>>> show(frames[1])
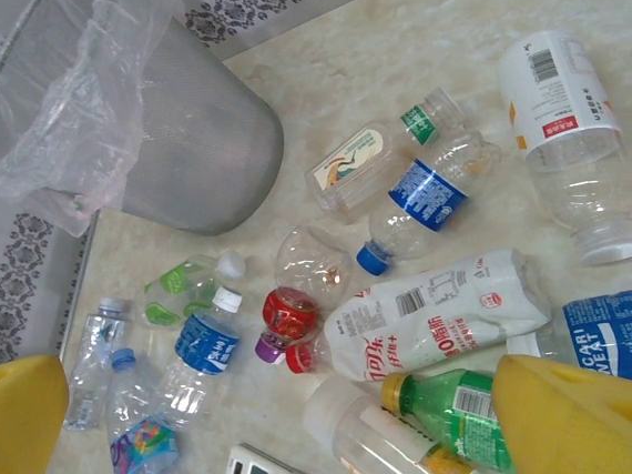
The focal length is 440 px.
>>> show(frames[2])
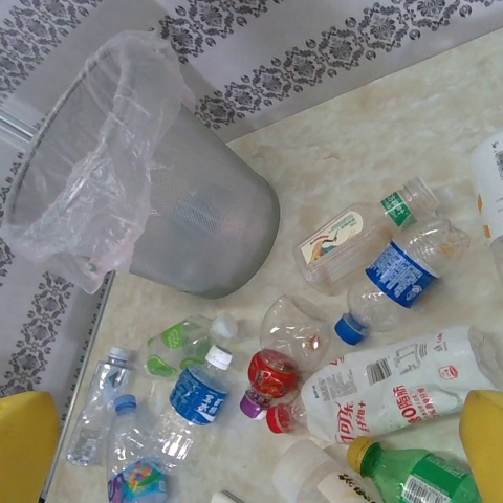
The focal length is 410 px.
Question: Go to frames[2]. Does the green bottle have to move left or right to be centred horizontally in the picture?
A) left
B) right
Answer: A

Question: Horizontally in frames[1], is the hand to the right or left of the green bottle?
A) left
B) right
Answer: A

